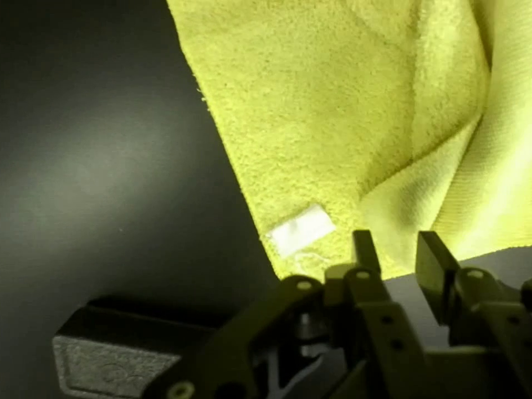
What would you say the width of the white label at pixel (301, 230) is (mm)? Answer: 18 millimeters
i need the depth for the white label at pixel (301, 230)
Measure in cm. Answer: 21.8 centimeters
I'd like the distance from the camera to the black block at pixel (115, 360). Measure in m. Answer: 0.259 meters
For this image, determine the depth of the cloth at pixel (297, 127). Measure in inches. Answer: 8.1 inches
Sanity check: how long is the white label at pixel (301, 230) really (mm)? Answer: 34 millimeters
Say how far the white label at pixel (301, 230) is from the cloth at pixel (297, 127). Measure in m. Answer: 0.054 meters
